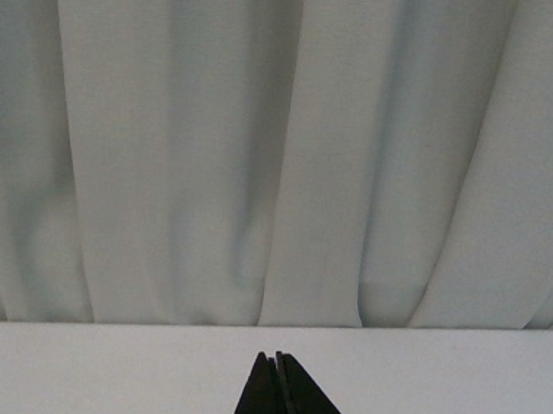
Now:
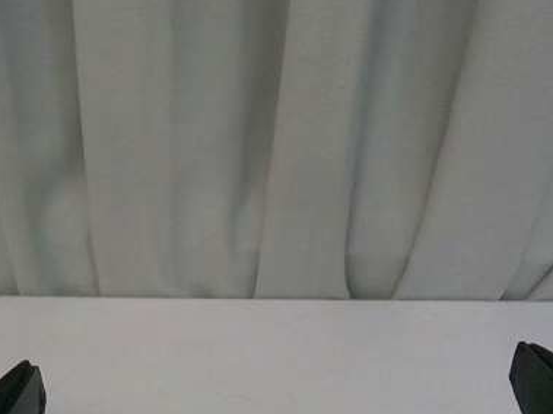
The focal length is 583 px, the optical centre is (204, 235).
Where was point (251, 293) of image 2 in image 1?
[256, 321]
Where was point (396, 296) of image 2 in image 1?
[412, 325]
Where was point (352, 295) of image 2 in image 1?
[364, 323]
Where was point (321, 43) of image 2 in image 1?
[339, 58]
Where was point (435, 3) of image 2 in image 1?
[467, 13]
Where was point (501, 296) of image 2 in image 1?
[525, 325]
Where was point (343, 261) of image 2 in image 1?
[356, 289]
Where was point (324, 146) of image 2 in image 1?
[340, 170]
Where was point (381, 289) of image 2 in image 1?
[395, 318]
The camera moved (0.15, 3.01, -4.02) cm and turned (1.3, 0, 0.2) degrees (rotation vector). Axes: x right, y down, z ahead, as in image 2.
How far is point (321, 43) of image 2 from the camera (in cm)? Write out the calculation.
In image 1: (339, 58)
Lens distortion: small
Corrected for the turn = (339, 58) rotated by (-1.3, 0, -0.2) degrees = (338, 72)
Shift in y = 72 - 43 = 29 px
Pixels from centre = 72 - 235 = -163 px
Depth = (focal length * move down - pixels from centre * move ahead) / shift = (583 * 3.01 - (-163) * (-4.02)) / 29 = (1754.83 - 655.26) / 29 = 1099.57 / 29 = 37.9 cm
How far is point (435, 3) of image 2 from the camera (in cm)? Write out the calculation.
In image 1: (467, 13)
Lens distortion: small
Corrected for the turn = (467, 13) rotated by (-1.3, 0, -0.2) degrees = (464, 27)
Shift in x = 464 - 435 = 29 px
Pixels from centre = 464 - 204 = 260 px
Depth = (focal length * move right - pixels from centre * move ahead) / shift = (583 * 0.15 - 260 * (-4.02)) / 29 = (87.45 - (-1045.2)) / 29 = 1132.65 / 29 = 39.1 cm
